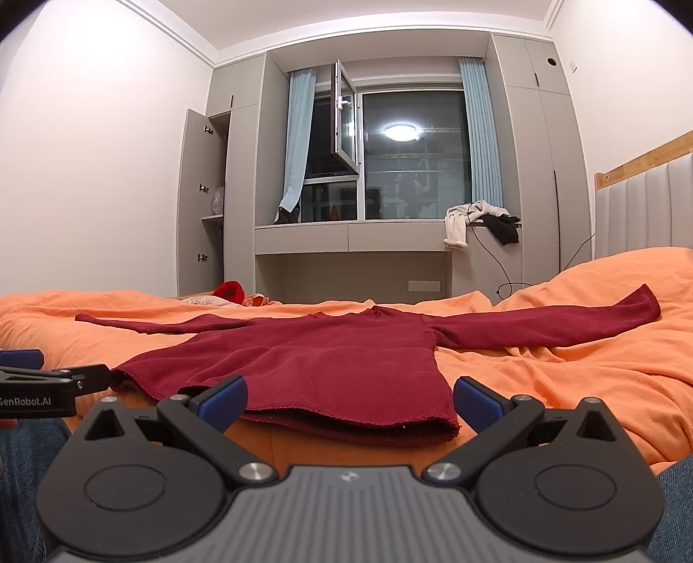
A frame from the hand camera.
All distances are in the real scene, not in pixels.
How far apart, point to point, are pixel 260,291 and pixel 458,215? ~154 centimeters
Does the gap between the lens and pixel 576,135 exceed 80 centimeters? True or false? true
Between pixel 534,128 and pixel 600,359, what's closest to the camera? It's pixel 600,359.
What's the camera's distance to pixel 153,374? 29 centimeters.
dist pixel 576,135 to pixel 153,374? It's about 265 centimeters.
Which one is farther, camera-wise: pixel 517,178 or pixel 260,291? Pixel 260,291.
